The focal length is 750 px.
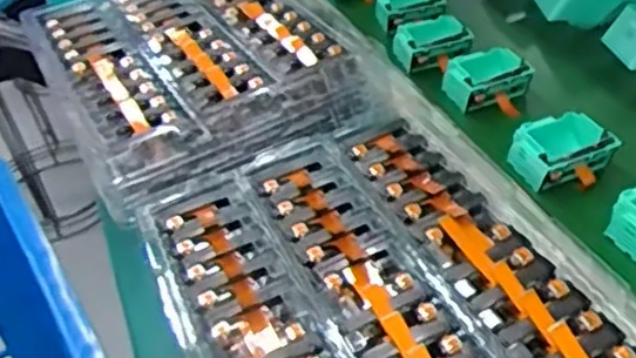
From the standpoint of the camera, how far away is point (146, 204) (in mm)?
663

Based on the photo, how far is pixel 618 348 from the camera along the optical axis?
44.4 centimetres

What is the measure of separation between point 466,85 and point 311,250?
0.272 meters

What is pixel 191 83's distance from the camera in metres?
0.727

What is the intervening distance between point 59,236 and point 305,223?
1.438m

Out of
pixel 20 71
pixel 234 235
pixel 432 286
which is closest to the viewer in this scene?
pixel 432 286

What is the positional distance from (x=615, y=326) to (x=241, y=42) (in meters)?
0.486

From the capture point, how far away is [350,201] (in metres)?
0.615

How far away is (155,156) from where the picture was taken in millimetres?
666

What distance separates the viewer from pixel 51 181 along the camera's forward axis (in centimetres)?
211.8

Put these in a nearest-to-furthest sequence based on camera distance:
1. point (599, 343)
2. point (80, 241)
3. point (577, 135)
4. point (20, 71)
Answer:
point (599, 343)
point (577, 135)
point (20, 71)
point (80, 241)

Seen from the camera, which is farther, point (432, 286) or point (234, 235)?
point (234, 235)

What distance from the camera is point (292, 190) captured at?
638 mm

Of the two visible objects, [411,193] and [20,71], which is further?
[20,71]

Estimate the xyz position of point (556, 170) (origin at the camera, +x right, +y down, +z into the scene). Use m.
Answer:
(0.205, -0.007, 0.629)

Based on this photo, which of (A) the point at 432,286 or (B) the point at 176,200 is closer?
(A) the point at 432,286

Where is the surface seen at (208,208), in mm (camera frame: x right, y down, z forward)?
(-90, 25, 644)

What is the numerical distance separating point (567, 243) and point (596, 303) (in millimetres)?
77

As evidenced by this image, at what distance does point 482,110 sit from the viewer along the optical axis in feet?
2.499

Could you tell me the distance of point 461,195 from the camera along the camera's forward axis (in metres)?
0.595

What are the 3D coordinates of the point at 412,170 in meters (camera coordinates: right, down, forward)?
(0.079, -0.007, 0.627)

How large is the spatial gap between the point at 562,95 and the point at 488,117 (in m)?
0.107

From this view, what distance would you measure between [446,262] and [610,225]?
146mm
